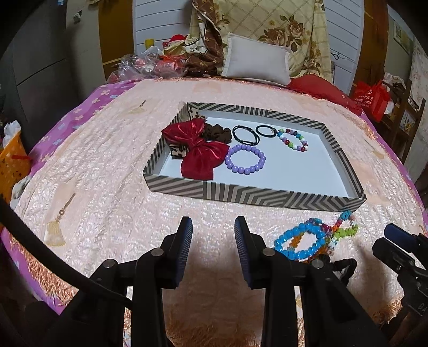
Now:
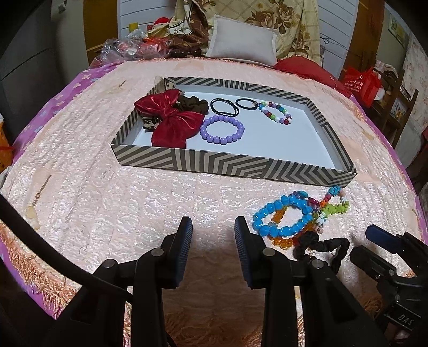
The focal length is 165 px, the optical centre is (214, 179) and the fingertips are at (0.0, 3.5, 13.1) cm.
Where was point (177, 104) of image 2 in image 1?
[202, 133]
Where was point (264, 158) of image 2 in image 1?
[286, 191]
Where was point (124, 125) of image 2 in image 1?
[153, 153]
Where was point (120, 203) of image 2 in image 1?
[152, 228]
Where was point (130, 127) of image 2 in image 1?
[158, 154]
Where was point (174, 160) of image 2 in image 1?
[204, 191]
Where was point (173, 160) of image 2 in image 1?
[203, 191]
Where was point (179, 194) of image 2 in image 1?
[209, 222]
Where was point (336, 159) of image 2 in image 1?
[348, 185]
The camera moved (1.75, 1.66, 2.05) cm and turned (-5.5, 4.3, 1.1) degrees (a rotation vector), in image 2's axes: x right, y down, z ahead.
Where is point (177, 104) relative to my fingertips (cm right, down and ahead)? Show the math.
Match in image 1: (202, 133)
Lens distortion: too large to triangulate
Depth by eye ≈ 24.6 cm
Right of the camera ≈ -6.0 cm
Down from the camera ≈ -12.2 cm
Offset = (right, down, depth) - fingertips = (-6.0, -12.2, 24.6) - (0.0, 3.5, 13.1) = (-6.0, -15.7, 11.5) cm
If I closed now, would that point be between the fingertips? no
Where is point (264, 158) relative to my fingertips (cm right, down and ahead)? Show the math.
Match in image 1: (286, 191)
Lens distortion: too large to triangulate
Depth by eye ≈ 16.2 cm
Right of the camera ≈ 5.2 cm
Down from the camera ≈ -2.1 cm
Offset = (right, down, depth) - fingertips = (5.2, -2.1, 16.2) - (0.0, 3.5, 13.1) = (5.2, -5.6, 3.1) cm
If I closed now, would that point be between the fingertips? no
